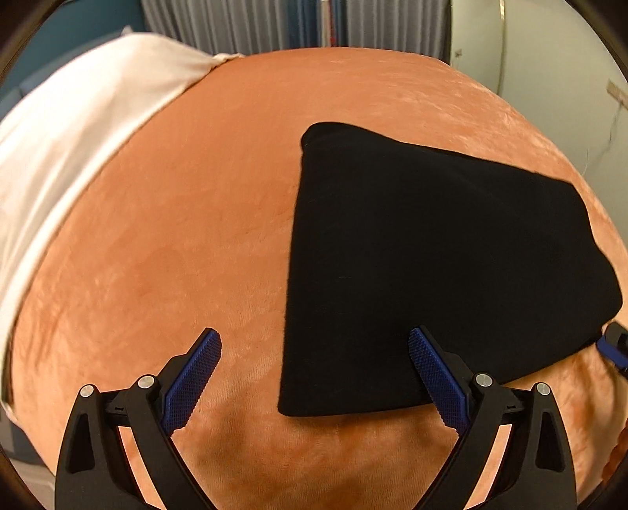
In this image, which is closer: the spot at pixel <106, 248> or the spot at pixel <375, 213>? The spot at pixel <375, 213>
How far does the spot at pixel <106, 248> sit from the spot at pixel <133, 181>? 0.145 m
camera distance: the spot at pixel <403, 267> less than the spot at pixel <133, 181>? Yes
